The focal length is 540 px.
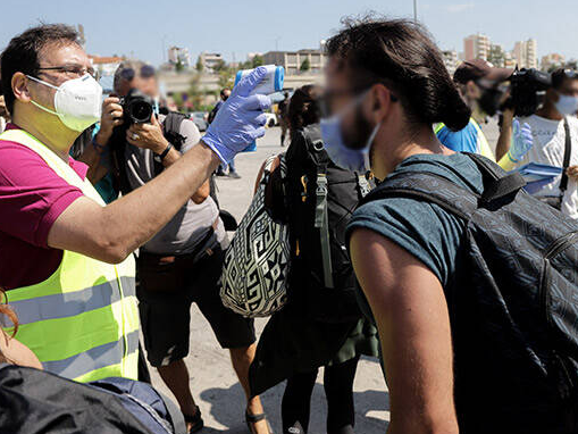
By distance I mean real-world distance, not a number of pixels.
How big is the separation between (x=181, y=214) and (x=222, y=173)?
1025 centimetres

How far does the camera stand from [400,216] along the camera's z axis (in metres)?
1.17

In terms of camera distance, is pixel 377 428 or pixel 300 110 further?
pixel 377 428

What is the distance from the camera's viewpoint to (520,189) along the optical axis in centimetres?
129

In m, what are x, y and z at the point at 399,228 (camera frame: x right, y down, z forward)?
(0.23, 0.02, 1.16)

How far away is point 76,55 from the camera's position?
6.77 ft

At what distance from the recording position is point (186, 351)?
324cm

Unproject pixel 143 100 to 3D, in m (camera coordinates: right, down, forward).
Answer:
(-0.70, -0.56, 2.55)

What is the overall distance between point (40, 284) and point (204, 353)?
9.10ft

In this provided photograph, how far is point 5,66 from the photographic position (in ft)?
6.58

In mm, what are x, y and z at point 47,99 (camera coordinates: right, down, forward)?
(-899, -437, 1961)

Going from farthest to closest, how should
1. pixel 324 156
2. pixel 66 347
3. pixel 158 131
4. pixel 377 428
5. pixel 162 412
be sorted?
pixel 377 428
pixel 158 131
pixel 324 156
pixel 66 347
pixel 162 412

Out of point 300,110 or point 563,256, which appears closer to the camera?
point 563,256

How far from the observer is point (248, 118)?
1.84m

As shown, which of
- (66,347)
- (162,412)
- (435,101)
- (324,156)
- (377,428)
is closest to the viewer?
(162,412)

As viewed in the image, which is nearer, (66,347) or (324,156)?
(66,347)

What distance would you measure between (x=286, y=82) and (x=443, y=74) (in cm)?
76

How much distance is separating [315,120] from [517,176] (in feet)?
4.75

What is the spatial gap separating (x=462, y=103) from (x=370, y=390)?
2.72 metres

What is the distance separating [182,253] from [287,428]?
43.0 inches

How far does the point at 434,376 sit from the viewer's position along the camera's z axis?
1146mm

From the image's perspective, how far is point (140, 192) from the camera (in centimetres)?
155

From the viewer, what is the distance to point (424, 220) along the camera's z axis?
3.83 ft
